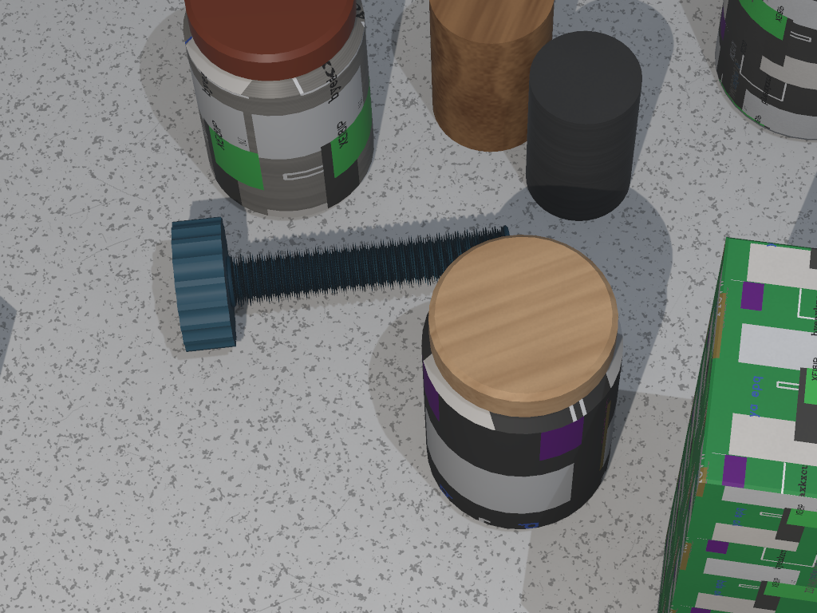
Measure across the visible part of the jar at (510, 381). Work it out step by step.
Physical span ≈ 6.4 cm
Endpoints: (423, 381), (618, 381)
Apparent span = 618 − 423 = 195 px
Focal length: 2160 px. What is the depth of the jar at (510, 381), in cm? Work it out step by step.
Distance from the camera = focal length × physical span / apparent span = 2160 × 6.4 / 195 = 70.9 cm
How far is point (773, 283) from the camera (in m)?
0.57
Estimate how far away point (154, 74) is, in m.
0.86
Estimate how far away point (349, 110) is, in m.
0.78
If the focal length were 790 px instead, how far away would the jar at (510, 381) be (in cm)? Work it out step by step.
Distance from the camera = focal length × physical span / apparent span = 790 × 6.4 / 195 = 25.9 cm
